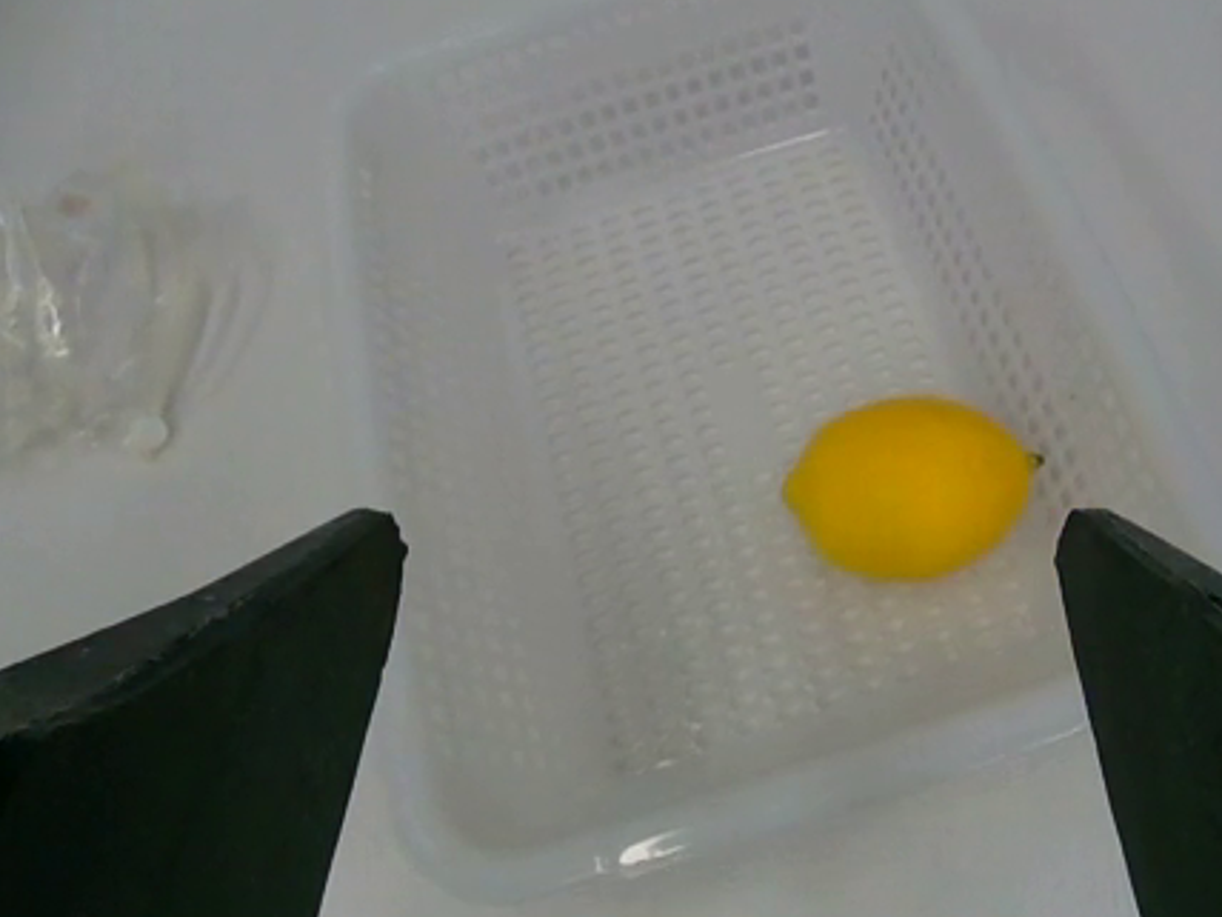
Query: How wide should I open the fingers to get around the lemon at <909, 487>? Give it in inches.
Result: 3 in
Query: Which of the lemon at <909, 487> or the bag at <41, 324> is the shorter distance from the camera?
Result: The lemon
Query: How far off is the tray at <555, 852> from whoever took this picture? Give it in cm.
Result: 31 cm
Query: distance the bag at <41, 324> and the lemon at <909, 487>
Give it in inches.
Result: 18 in
